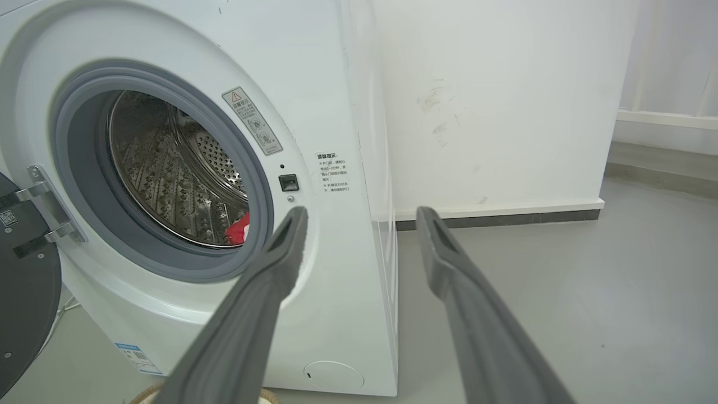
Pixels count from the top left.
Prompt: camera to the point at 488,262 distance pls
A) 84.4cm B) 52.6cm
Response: A)

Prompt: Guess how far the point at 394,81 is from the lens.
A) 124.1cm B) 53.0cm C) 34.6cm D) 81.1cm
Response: D)

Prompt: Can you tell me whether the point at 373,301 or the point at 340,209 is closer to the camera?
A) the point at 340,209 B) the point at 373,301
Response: A)

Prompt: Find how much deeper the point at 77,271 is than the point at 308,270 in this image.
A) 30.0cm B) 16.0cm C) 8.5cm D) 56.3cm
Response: C)

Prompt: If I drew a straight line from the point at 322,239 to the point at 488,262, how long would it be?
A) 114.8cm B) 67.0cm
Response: B)

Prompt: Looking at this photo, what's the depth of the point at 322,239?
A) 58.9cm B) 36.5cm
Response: B)

